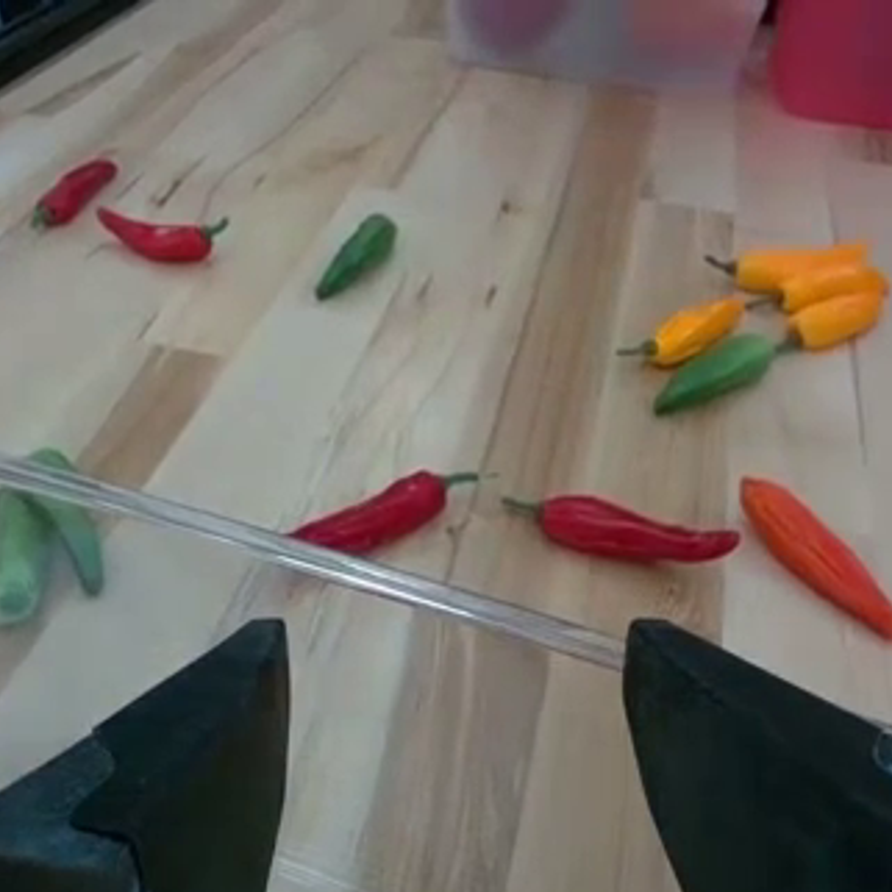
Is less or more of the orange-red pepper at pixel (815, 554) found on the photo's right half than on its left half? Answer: More
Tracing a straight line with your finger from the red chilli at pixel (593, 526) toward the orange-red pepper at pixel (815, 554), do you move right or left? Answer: Right
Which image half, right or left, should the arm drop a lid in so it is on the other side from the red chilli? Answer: Left
